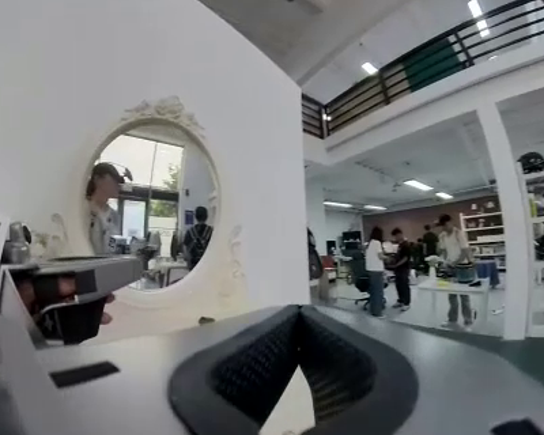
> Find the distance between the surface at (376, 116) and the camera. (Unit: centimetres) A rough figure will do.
241
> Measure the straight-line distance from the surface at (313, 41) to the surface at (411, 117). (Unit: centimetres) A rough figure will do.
310
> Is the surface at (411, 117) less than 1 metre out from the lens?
no
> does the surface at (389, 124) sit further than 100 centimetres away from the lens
yes
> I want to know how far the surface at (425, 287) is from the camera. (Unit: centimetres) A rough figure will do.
200
